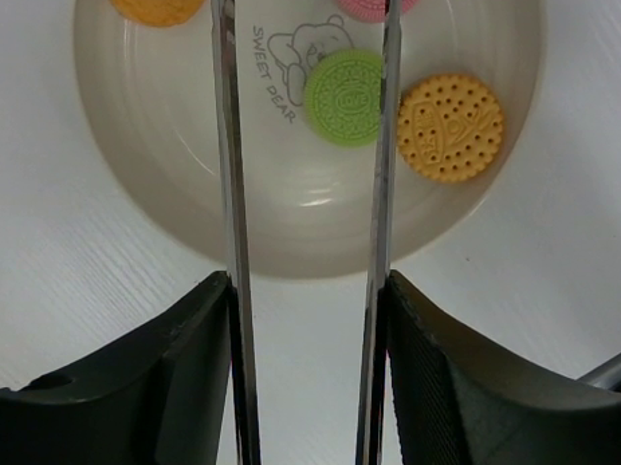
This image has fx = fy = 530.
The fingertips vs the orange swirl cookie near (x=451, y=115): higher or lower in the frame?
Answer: Lower.
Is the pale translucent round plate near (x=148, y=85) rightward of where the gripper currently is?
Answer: No.
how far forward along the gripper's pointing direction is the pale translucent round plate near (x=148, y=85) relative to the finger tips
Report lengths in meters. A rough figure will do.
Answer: 0.11 m.
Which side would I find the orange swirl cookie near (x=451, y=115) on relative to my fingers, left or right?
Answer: Right.
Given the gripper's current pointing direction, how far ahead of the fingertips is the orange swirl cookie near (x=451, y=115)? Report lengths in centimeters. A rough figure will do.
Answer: 10 cm.
